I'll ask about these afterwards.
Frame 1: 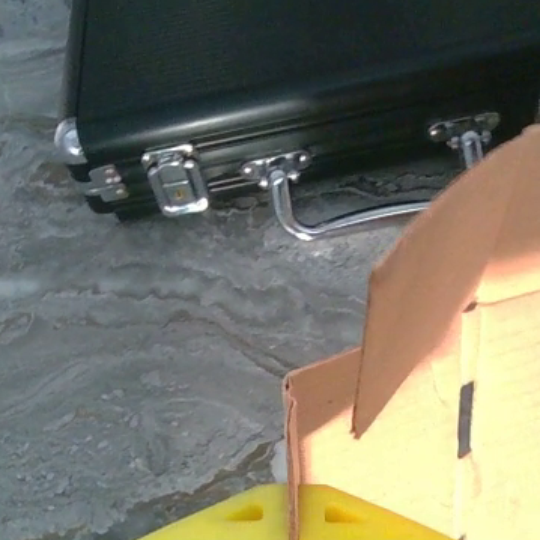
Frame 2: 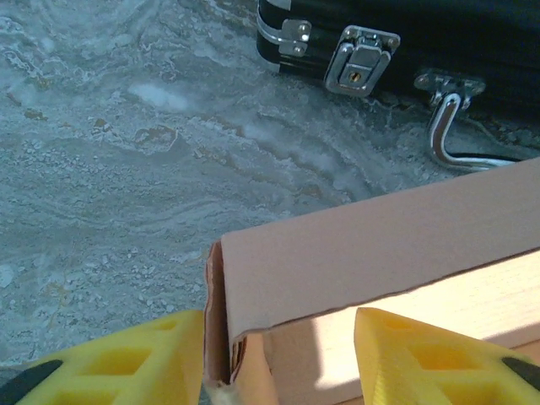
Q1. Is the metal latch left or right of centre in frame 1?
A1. Left

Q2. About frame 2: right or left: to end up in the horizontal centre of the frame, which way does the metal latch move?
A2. Left

